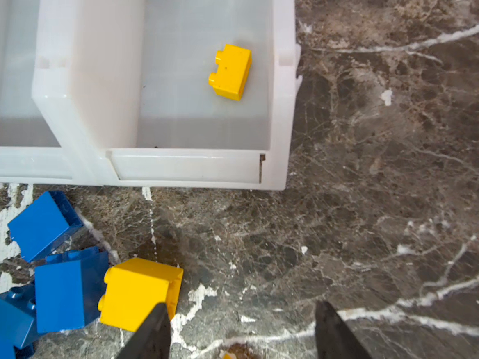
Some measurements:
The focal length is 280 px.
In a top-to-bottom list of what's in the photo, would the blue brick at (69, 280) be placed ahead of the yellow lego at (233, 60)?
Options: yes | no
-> no
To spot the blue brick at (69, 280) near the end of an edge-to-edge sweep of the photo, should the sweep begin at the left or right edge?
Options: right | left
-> right
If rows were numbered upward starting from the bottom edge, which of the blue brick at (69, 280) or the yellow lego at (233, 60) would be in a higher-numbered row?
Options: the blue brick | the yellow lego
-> the yellow lego
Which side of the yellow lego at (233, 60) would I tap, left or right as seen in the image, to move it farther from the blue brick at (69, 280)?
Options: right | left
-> left
